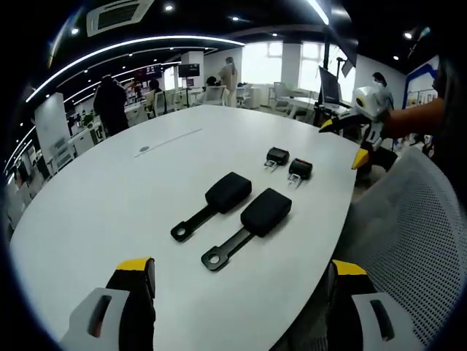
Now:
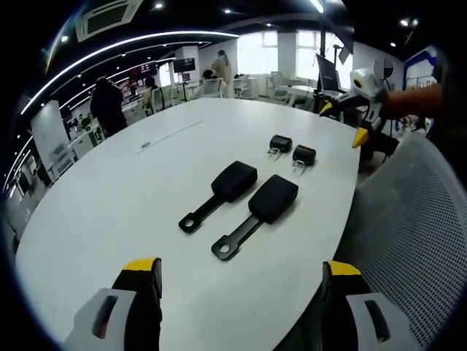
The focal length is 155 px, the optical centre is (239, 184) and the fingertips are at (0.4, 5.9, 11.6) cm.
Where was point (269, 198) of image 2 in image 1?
[262, 211]
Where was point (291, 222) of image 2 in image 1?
[283, 236]
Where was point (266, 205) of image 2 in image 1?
[259, 218]
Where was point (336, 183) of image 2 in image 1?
[331, 198]
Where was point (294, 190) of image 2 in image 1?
[287, 204]
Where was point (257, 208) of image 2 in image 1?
[250, 220]
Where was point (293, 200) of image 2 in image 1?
[286, 214]
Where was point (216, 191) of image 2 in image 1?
[210, 201]
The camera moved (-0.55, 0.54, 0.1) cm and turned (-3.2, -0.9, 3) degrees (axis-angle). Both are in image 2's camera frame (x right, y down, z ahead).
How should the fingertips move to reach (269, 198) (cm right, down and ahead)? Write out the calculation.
Same point in image 1: (262, 211)
Lens distortion: small
Without the rotation = (262, 211) rotated by (3.2, 0.9, -3) degrees = (265, 201)
Shift in x = 265 - 269 = -4 px, too small to triangulate
Estimated depth ~ 22.1 cm
Right of the camera = (x - centre x) * depth / focal length = (269 - 239) * 22.1 / 155 = 4.3 cm
Down from the camera = (y - centre y) * depth / focal length = (198 - 184) * 22.1 / 155 = 2.0 cm
From the fingertips = (right, down, depth) - fingertips = (4.3, 2.0, 22.1) - (0.4, 5.9, 11.6) = (3.9, -3.9, 10.5) cm
Between the fingers? no
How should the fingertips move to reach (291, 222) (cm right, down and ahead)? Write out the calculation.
Same point in image 1: (283, 236)
Lens distortion: small
Without the rotation = (283, 236) rotated by (3.2, 0.9, -3) degrees = (287, 224)
Shift in x = 287 - 291 = -4 px, too small to triangulate
Estimated depth ~ 21.8 cm
Right of the camera ~ 7.9 cm
Down from the camera ~ 5.7 cm
From the fingertips = (right, down, depth) - fingertips = (7.9, 5.7, 21.8) - (0.4, 5.9, 11.6) = (7.5, -0.2, 10.2) cm
Between the fingers? no
